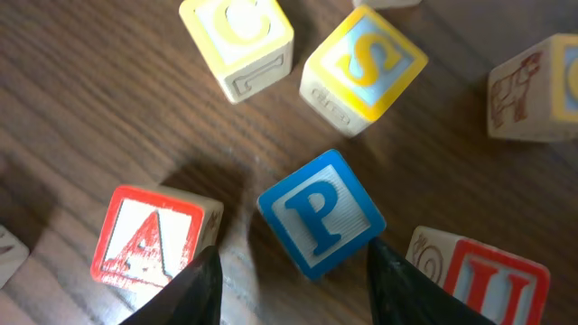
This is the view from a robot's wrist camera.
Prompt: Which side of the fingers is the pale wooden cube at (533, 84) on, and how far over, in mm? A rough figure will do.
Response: right 86

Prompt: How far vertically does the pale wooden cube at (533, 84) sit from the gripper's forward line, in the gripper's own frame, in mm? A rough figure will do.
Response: up 53

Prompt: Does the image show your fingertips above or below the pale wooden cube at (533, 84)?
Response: below

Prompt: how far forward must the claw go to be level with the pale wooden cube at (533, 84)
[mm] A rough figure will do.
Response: 32

